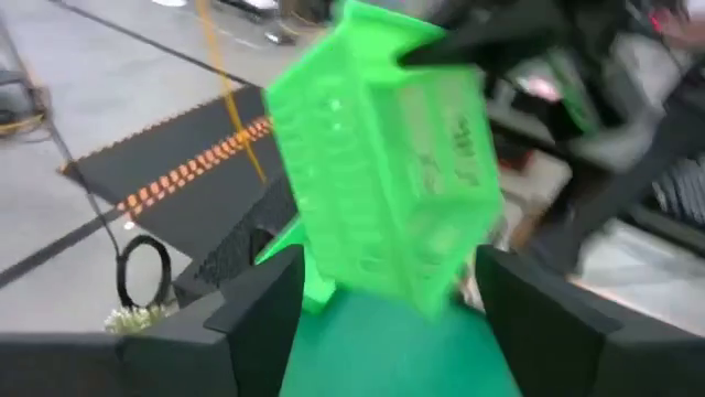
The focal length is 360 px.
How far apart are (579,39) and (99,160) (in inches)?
88.36

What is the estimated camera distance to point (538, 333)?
2.94 inches

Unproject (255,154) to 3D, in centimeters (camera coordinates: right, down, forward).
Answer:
(-59.2, -27.8, 210.5)

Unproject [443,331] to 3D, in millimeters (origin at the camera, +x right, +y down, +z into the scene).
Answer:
(133, 195, 538)

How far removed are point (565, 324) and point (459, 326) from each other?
20.73 inches

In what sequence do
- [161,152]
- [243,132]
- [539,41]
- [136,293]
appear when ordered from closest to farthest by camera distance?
[539,41]
[136,293]
[161,152]
[243,132]

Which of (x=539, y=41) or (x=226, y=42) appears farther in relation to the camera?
(x=226, y=42)

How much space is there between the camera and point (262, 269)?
87 millimetres

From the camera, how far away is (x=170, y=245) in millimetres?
1555

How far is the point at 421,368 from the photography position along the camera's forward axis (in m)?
0.49

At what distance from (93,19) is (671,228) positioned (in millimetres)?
4182

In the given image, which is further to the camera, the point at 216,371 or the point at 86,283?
the point at 86,283

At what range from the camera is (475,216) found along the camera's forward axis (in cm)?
21.7

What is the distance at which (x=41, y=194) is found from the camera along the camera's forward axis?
1665 millimetres

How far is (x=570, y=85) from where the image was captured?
19.7 cm

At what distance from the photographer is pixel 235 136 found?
2215 mm

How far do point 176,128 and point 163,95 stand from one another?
0.45 metres
